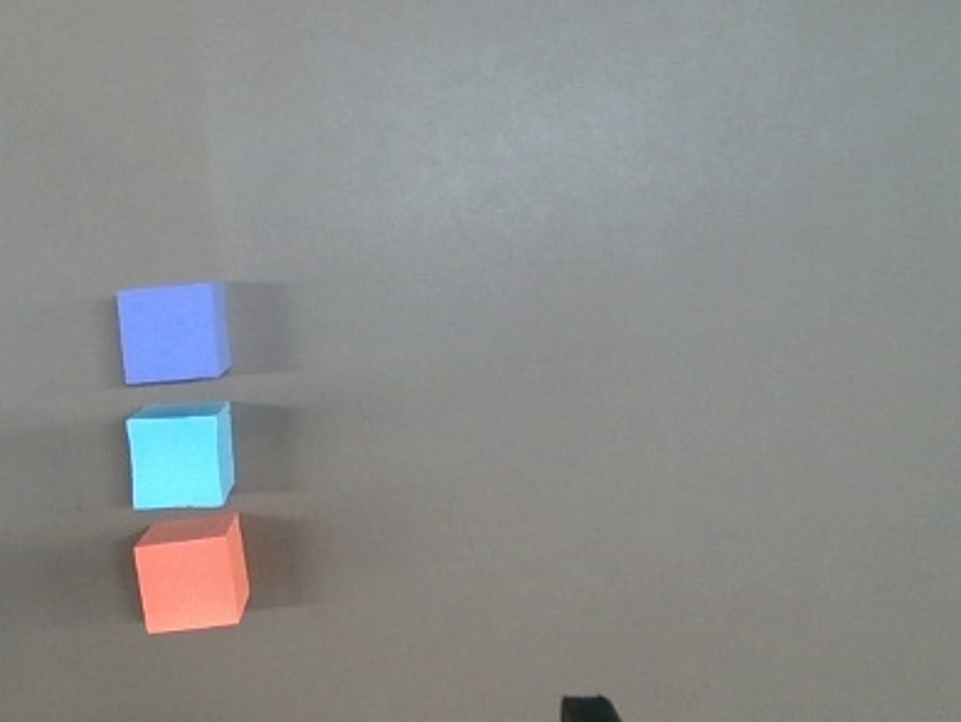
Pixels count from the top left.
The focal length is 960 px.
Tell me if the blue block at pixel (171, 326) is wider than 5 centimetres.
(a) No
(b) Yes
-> b
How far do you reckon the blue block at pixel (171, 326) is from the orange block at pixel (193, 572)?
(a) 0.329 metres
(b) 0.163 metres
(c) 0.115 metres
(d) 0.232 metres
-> b
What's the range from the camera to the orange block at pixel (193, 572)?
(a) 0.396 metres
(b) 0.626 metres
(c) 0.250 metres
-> b
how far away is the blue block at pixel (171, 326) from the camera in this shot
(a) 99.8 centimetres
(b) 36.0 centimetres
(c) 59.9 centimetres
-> c
